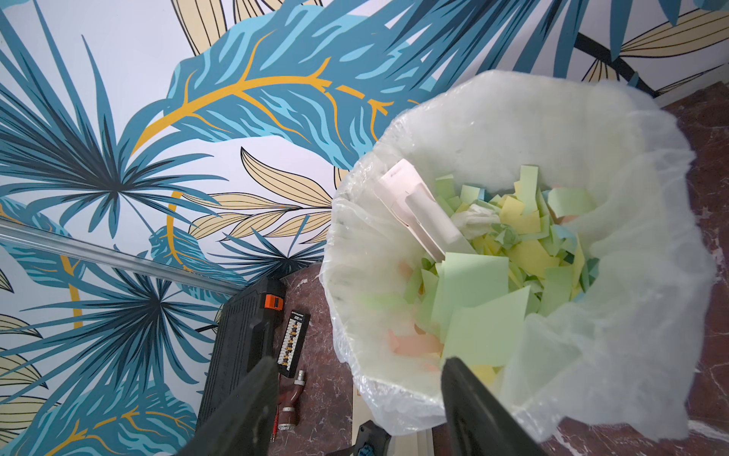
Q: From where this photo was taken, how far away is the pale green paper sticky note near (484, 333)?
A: About 17.9 centimetres.
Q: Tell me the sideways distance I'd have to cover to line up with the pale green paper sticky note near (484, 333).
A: 8.7 centimetres to the right.
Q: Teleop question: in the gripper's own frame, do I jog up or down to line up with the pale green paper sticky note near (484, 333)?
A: Down.
